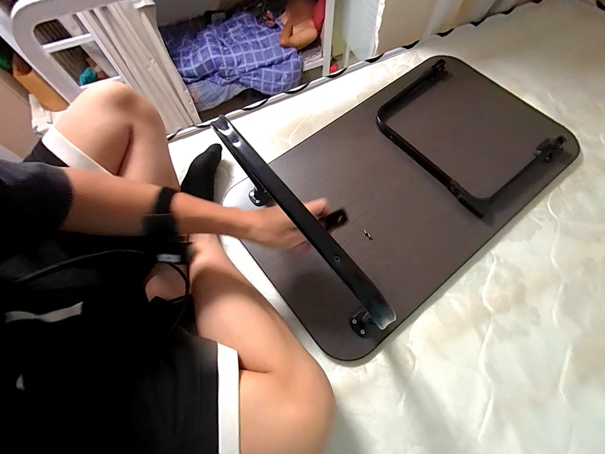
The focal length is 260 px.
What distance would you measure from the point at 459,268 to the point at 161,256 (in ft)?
1.587

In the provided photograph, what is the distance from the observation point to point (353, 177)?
0.538m

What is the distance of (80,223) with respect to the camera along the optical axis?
31.3cm

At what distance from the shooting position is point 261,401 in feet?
0.951

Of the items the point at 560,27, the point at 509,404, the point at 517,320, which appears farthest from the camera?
the point at 560,27

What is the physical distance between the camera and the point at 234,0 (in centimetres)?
215.6

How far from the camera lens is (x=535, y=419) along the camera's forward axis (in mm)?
372

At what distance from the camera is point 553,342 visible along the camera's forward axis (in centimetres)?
41.2

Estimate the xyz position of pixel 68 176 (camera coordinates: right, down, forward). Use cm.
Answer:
(-26.0, -5.6, 29.3)

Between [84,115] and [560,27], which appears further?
[560,27]

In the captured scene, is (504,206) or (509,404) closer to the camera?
(509,404)

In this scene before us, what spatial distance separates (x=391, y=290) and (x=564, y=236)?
13.71 inches

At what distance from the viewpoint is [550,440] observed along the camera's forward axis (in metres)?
0.361

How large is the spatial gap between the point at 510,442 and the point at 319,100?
695mm

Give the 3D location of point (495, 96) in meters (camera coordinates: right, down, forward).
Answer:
(0.454, -0.306, 0.619)

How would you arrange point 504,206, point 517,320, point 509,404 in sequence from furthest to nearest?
point 504,206 → point 517,320 → point 509,404

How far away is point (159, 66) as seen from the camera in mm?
1768

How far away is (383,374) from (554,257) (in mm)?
376

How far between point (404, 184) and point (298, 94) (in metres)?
0.339

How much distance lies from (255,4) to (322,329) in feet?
8.857

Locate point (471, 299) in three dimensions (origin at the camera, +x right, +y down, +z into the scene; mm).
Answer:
(289, 123, 450)

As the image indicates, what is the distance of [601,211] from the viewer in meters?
0.506

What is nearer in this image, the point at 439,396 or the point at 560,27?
the point at 439,396
